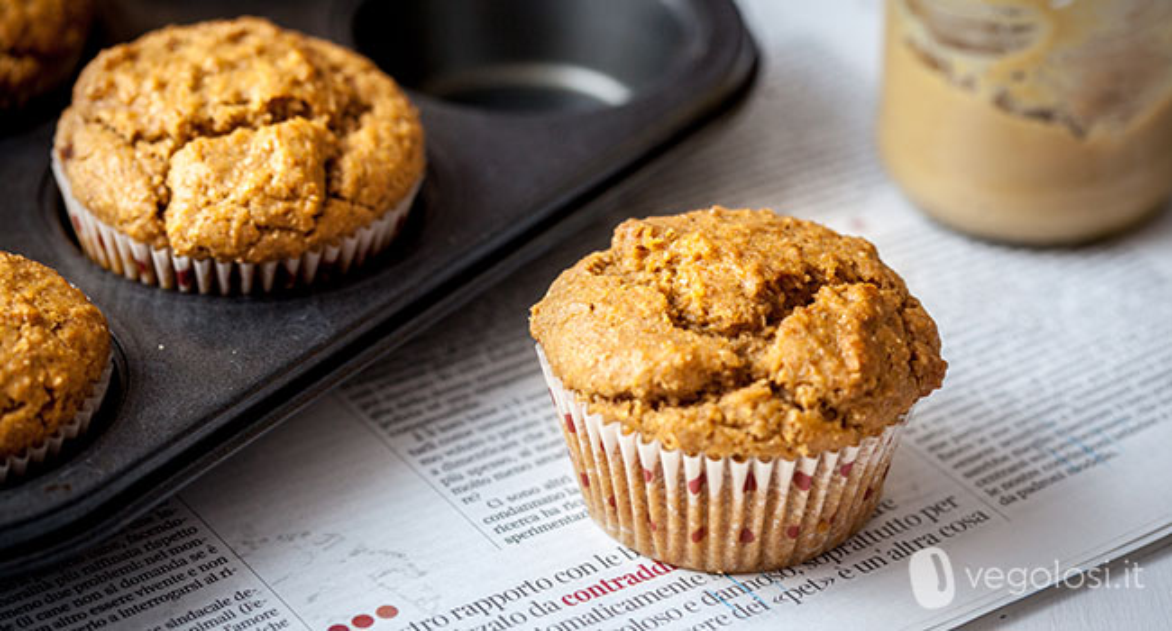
Need depth of the pleated cupcake liner at pixel (222, 271) from the camera. In centimeters, please.
Approx. 37.2 cm.

What's the camera depth reading for the muffin at pixel (732, 384)? In centimeters, please.
Approx. 33.4 cm.

For this image, determine the depth of the spot at (183, 195). In centimeters, please.
Approx. 36.8 cm.

Along the viewing direction, how far away is the spot at (128, 458)? In centimeters, please.
Approx. 33.9 cm.

How far apart, point to point, are the spot at (183, 195) and the muffin at pixel (732, 384)? In centimeters, please.
Approx. 11.7 cm.

